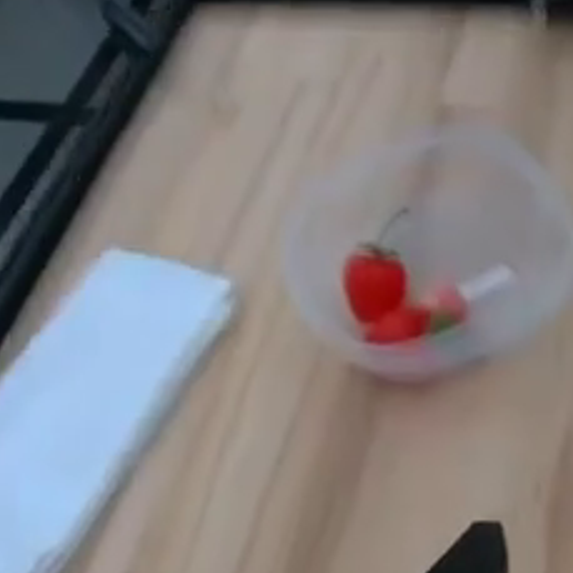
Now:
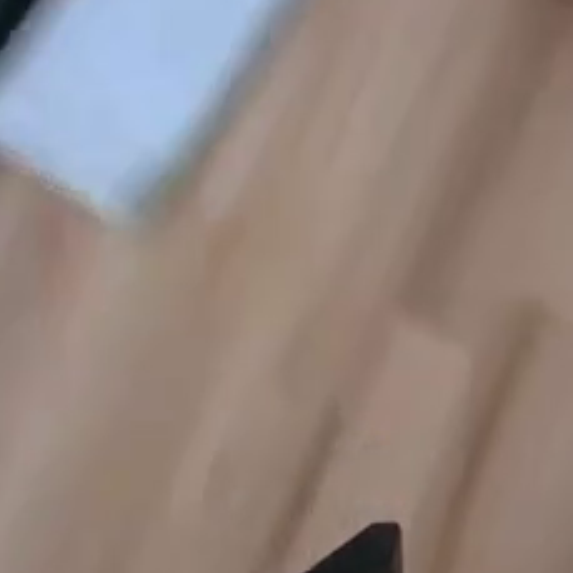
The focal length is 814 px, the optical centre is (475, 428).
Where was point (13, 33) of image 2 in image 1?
out of view
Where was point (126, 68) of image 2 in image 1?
[26, 478]
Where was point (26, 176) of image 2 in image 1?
out of view
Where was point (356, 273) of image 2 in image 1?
out of view
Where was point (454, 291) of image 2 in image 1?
out of view
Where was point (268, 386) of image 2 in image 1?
out of view
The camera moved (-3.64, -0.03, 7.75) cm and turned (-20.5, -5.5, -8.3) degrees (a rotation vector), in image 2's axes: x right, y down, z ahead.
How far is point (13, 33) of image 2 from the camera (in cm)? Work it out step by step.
Same point in image 1: out of view, so can't triangulate
Depth ~ 41.4 cm
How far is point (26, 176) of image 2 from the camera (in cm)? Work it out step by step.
Same point in image 1: out of view, so can't triangulate
Depth ~ 40.8 cm
